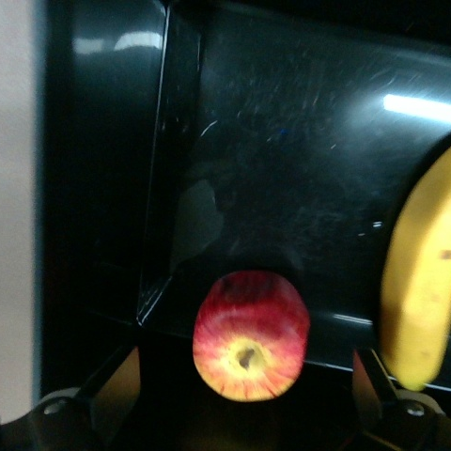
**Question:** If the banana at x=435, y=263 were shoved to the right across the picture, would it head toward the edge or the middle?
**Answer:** the edge

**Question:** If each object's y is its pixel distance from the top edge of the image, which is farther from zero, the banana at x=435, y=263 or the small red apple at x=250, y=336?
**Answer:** the small red apple

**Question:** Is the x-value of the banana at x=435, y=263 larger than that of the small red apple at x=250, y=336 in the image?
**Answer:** yes

